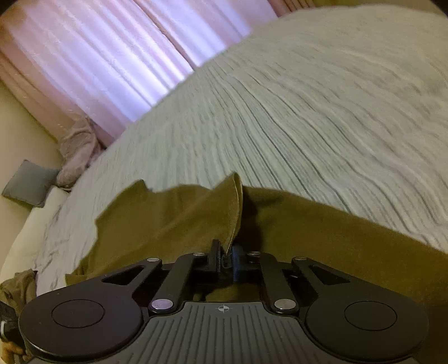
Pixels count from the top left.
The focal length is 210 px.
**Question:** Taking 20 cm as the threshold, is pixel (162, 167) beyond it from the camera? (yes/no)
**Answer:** Yes.

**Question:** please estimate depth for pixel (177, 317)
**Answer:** 5.2 cm.

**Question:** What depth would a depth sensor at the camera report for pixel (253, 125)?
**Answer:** 28.4 cm.

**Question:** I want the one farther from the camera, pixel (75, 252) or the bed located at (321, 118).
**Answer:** Pixel (75, 252).

